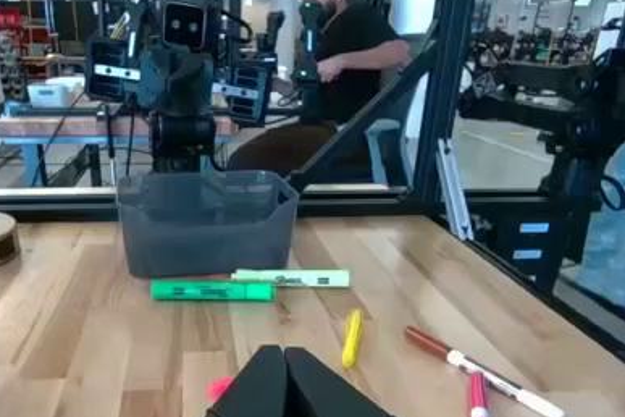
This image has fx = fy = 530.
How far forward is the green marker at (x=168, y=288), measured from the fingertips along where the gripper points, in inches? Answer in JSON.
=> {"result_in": 15.3}
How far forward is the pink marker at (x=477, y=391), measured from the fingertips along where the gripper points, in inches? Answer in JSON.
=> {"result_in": 9.0}
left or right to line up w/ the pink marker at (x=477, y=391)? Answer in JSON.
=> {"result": "right"}
